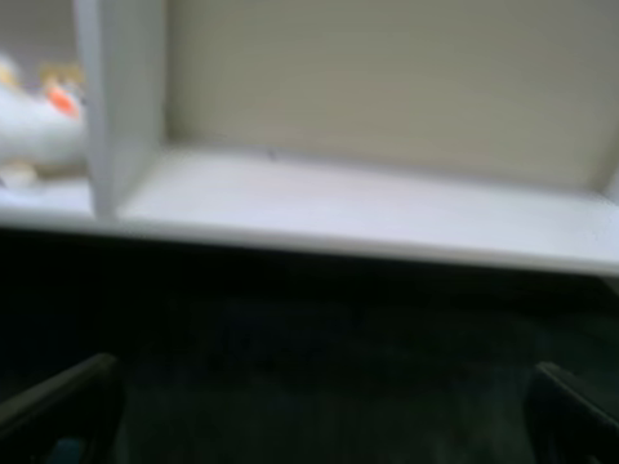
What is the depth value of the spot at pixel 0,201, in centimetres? 28.3 centimetres
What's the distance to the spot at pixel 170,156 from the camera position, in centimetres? 40.5 centimetres
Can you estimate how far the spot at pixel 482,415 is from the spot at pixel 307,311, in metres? 0.156 metres
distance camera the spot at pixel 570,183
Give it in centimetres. 51.5 centimetres
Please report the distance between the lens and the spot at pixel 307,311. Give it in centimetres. 36.4 centimetres
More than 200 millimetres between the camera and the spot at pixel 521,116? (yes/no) yes
